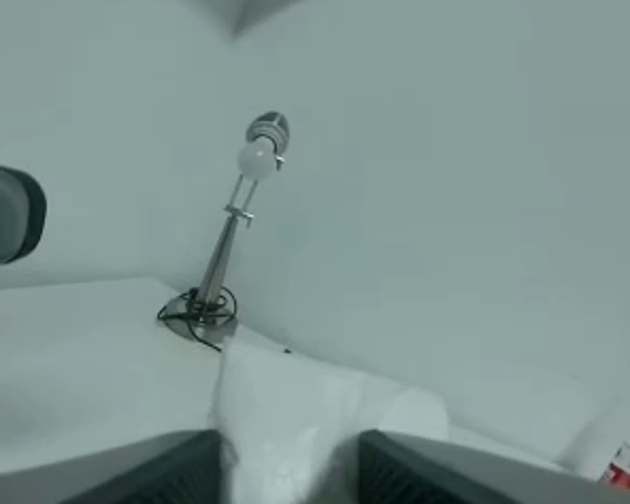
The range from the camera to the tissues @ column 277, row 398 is 4.5 inches.
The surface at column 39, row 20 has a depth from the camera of 14.5 inches.
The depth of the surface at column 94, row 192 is 22.6 inches.
